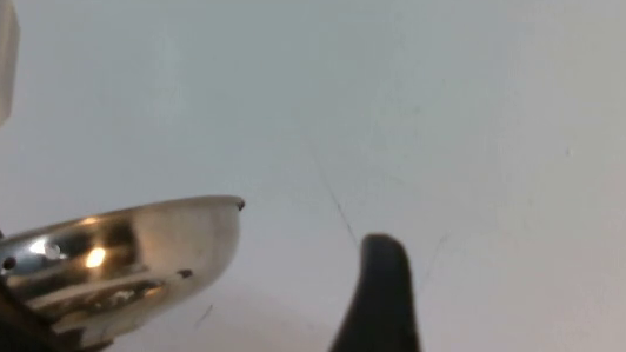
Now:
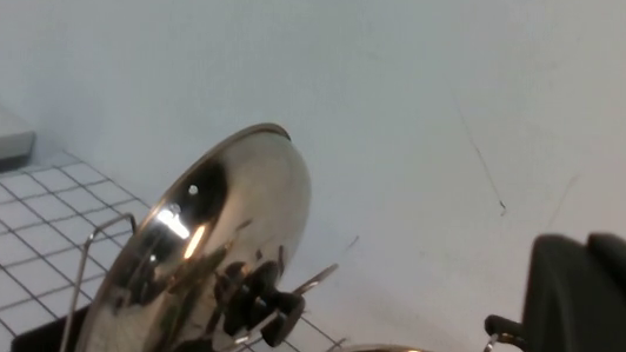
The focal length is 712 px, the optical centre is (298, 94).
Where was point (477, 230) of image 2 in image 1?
[332, 293]
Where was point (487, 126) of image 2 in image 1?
[341, 176]
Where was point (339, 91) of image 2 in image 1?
[175, 131]
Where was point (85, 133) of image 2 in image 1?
out of view
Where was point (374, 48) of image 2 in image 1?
[213, 83]
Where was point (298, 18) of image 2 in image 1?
[124, 44]
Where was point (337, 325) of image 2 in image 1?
out of view
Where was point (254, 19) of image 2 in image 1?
[74, 44]
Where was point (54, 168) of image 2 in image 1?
out of view
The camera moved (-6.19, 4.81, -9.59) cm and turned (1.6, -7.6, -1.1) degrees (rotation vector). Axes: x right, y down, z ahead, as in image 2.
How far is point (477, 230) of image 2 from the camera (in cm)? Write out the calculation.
In image 1: (332, 293)
Lens distortion: small
With the camera's turn undone = (332, 293) rotated by (-1.6, 7.6, 1.1) degrees = (424, 319)
Shift in y = 319 - 230 = 89 px
Pixels from centre = 319 - 94 = 225 px
Depth = (focal length * move down - pixels from centre * move ahead) / shift = (712 * 4.81 - 225 * (-9.59)) / 89 = (3424.72 - (-2157.75)) / 89 = 5582.47 / 89 = 62.7 cm
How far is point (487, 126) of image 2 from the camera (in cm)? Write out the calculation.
In image 1: (341, 176)
Lens distortion: small
With the camera's turn undone = (341, 176) rotated by (-1.6, 7.6, 1.1) degrees = (436, 200)
Shift in y = 200 - 126 = 74 px
Pixels from centre = 200 - 94 = 106 px
Depth = (focal length * move down - pixels from centre * move ahead) / shift = (712 * 4.81 - 106 * (-9.59)) / 74 = (3424.72 - (-1016.54)) / 74 = 4441.26 / 74 = 60.0 cm
